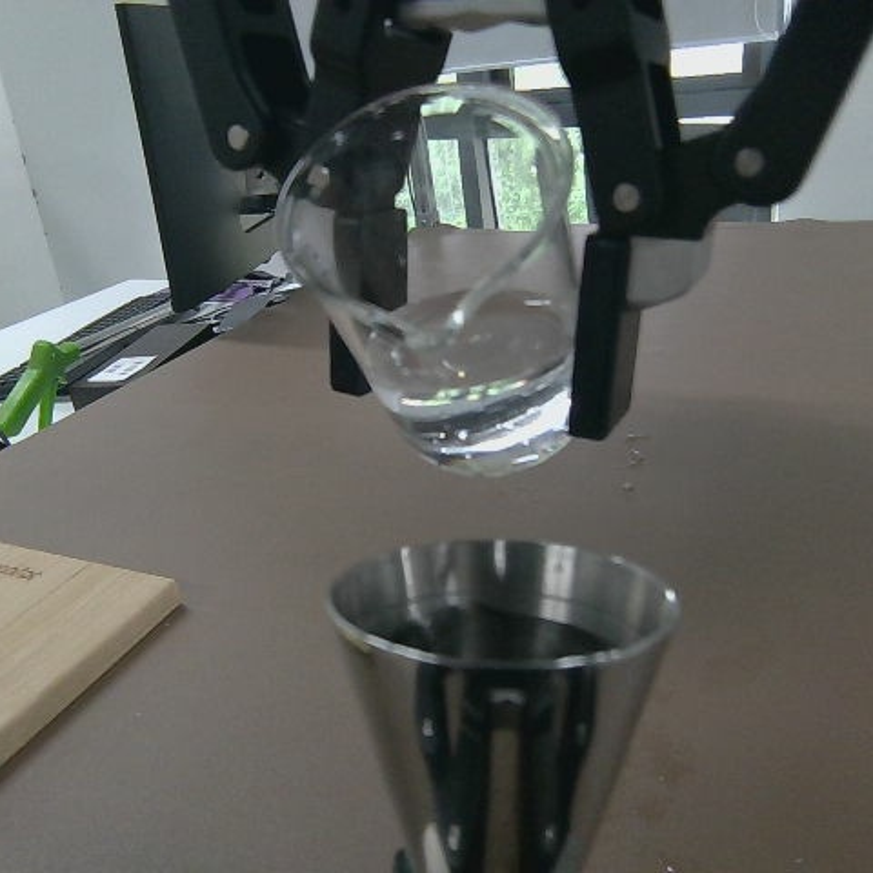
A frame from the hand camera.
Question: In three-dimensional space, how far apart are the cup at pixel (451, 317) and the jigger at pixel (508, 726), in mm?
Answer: ~66 mm

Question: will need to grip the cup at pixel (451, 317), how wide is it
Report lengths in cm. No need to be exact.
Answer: ~5 cm

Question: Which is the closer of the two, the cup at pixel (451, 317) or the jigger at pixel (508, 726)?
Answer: The jigger

